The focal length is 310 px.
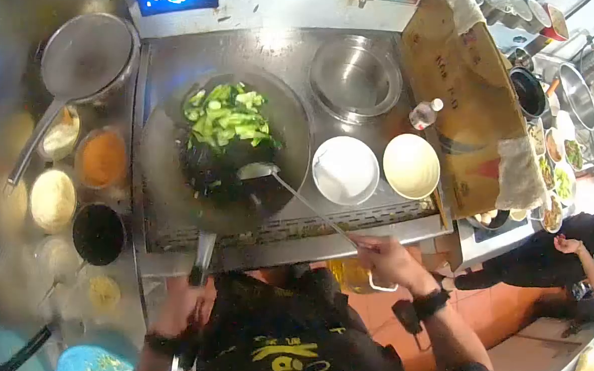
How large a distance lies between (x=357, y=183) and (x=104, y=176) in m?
0.712

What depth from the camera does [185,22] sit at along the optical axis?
0.838 metres

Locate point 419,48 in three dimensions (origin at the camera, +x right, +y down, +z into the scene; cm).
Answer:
(43.5, -47.7, 94.8)

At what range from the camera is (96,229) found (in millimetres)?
672

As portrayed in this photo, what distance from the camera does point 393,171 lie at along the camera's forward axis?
0.871m

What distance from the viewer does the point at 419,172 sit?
35.15 inches

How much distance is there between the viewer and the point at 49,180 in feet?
2.259

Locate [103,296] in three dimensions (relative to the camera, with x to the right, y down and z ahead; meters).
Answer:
(-0.516, 0.310, 0.669)

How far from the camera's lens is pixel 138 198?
0.769m

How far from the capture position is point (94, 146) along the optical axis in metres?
0.698

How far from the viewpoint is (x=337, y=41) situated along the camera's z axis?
39.84 inches

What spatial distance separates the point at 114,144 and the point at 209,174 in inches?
11.07

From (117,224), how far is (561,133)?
70.84 inches

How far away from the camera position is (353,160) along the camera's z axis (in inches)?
34.67

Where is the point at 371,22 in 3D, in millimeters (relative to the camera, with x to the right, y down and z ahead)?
(283, -612, 1020)
